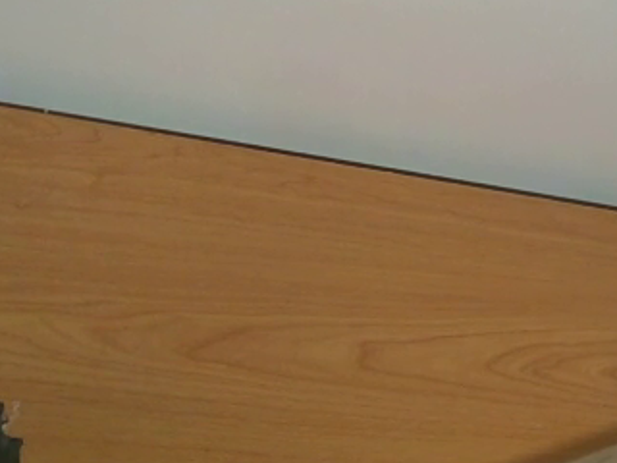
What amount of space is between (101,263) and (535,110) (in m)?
0.380

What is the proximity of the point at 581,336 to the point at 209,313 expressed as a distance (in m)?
0.272

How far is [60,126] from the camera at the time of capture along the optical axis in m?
0.561

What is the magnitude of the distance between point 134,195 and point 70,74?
12.1 centimetres

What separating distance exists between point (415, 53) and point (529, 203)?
175 millimetres

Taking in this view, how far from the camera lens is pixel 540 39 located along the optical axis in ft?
1.921

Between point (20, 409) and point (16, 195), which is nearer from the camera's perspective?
point (20, 409)

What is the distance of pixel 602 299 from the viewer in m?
0.583

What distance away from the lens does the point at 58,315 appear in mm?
440

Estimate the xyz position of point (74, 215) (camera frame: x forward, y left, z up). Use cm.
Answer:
(50.0, 15.1, 1.1)

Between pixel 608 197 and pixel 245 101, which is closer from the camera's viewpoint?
pixel 245 101

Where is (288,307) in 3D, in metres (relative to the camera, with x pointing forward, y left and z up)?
(0.491, 0.012, -0.048)

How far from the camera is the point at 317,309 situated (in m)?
0.496

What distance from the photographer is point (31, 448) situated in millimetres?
380

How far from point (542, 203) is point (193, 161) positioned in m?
0.309

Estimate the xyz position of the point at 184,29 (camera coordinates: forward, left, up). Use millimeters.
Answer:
(558, 92, 150)

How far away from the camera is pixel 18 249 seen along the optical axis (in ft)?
1.531

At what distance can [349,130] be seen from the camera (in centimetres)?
63.2

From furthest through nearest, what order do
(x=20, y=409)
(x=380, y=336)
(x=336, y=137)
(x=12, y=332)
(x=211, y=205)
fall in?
(x=336, y=137), (x=211, y=205), (x=380, y=336), (x=12, y=332), (x=20, y=409)

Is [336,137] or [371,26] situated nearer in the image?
[371,26]

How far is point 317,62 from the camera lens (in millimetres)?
585

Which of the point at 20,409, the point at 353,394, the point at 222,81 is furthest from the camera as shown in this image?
the point at 222,81

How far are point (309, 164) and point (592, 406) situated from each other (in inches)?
10.90
